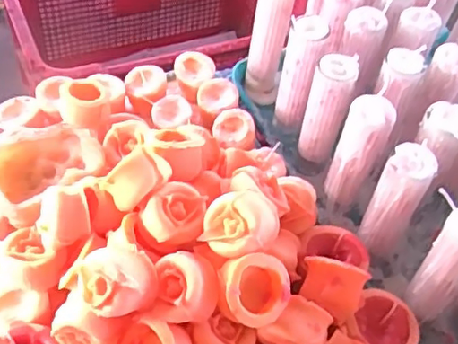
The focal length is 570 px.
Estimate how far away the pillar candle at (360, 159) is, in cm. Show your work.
Opposite edges: (380, 94), (339, 208)
Physical size ≈ 12.2 cm
Size in pixels = √((380 - 339)² + (208 - 94)²) = 121 px
Depth = focal length · physical size / size in pixels = 570 · 12.2 / 121 = 57.5 cm
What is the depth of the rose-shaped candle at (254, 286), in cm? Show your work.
Opposite edges: (256, 252), (256, 329)
Physical size ≈ 6.2 cm
Size in pixels = 329 - 252 = 77 px
Depth = focal length · physical size / size in pixels = 570 · 6.2 / 77 = 45.9 cm
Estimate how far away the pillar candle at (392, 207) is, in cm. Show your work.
Opposite edges: (424, 145), (370, 254)
Physical size ≈ 11.6 cm
Size in pixels = √((424 - 370)² + (254 - 145)²) = 122 px
Depth = focal length · physical size / size in pixels = 570 · 11.6 / 122 = 54.2 cm
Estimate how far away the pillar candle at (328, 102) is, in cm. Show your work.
Opposite edges: (341, 54), (314, 164)
Physical size ≈ 12.0 cm
Size in pixels = √((341 - 314)² + (164 - 54)²) = 113 px
Depth = focal length · physical size / size in pixels = 570 · 12.0 / 113 = 60.5 cm
